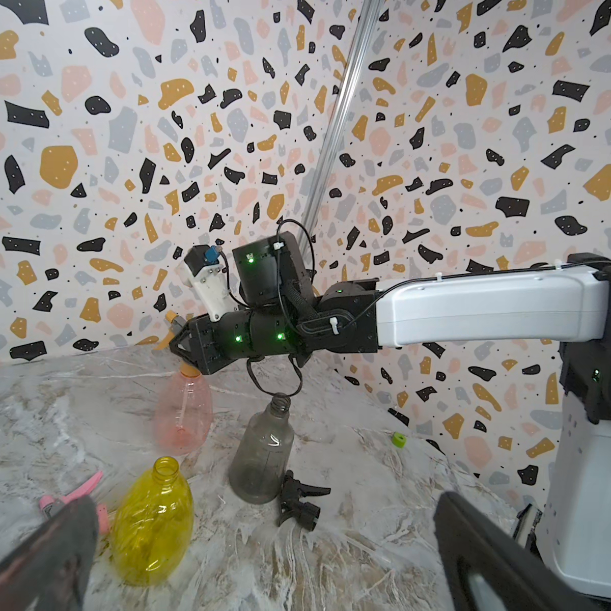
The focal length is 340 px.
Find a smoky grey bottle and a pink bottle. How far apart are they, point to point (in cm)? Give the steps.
Smoky grey bottle: at (258, 467), depth ≈ 48.1 cm
Pink bottle: at (183, 416), depth ≈ 52.2 cm
Difference in the image plane ≈ 12.8 cm
Depth difference = 52.2 - 48.1 = 4.1 cm
Total distance = √(difference in the image plane² + depth difference²) = √(12.8² + 4.1²) = 13.4 cm
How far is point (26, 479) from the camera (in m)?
0.433
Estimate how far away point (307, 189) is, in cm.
97.3
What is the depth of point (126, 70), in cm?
54.5
